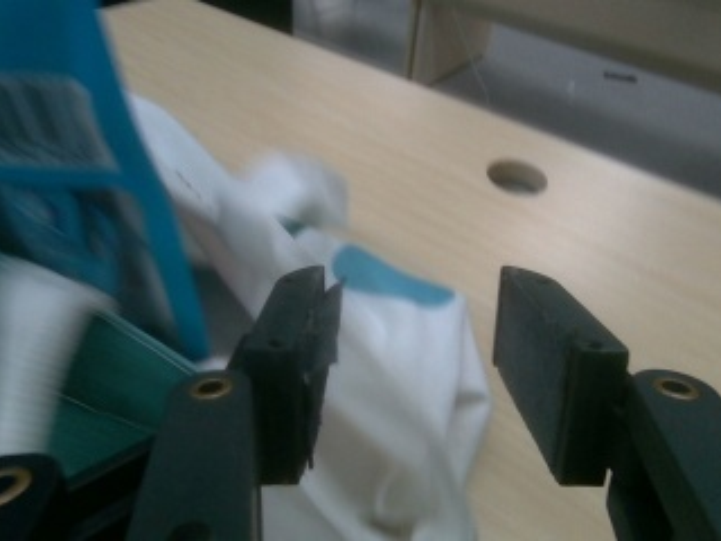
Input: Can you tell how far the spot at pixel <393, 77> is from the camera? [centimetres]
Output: 51.3 centimetres
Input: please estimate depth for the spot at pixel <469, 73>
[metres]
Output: 2.155 metres
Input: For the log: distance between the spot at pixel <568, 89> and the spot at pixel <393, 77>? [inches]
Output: 75.0 inches
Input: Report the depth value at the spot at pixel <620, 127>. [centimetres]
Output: 190.3 centimetres
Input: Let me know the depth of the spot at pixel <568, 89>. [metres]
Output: 2.103 metres
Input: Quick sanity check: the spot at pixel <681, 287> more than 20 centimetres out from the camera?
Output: yes
